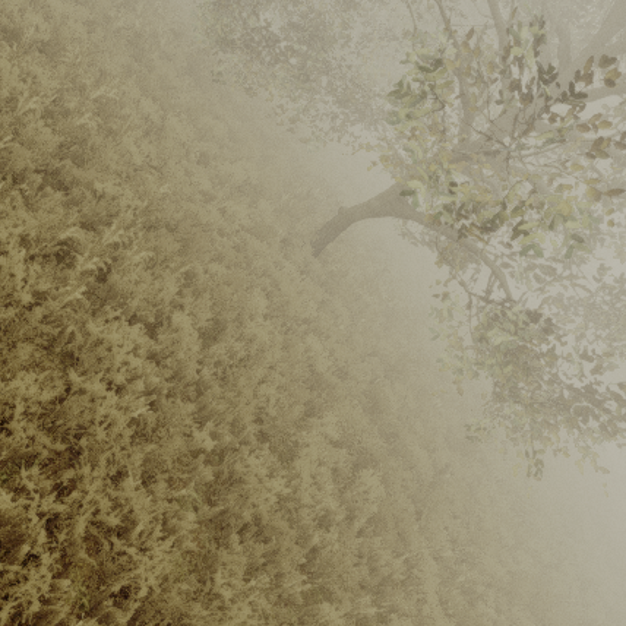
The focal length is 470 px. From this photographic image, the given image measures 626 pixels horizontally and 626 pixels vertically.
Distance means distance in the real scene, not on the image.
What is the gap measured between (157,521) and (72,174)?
4325 mm

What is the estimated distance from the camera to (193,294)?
264 inches

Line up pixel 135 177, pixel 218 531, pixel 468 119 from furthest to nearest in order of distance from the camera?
pixel 468 119
pixel 135 177
pixel 218 531

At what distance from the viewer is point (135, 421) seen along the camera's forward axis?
15.8 feet

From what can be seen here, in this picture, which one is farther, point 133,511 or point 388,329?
point 388,329

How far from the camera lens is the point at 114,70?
7.88 meters

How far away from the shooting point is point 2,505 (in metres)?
3.16

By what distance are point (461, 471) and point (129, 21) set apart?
12572 millimetres

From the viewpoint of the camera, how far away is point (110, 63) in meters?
7.84

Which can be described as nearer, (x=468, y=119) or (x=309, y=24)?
(x=468, y=119)

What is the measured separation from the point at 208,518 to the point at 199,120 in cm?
777

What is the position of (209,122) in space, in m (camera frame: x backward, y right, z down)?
(-9.49, -2.24, -4.13)

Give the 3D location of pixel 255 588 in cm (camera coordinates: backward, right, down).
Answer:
(-480, -58, 259)

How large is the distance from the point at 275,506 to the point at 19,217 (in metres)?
4.08

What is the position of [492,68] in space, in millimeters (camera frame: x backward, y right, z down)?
(-5635, 2190, -3044)

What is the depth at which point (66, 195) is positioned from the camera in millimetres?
5754

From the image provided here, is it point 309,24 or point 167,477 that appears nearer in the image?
point 167,477

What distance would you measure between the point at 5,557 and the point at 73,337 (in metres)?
1.94

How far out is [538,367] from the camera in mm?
9393

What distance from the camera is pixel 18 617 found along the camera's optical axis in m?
3.26

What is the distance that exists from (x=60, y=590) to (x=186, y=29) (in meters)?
13.5

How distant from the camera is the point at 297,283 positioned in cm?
950

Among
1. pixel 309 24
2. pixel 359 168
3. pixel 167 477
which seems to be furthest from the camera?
pixel 359 168
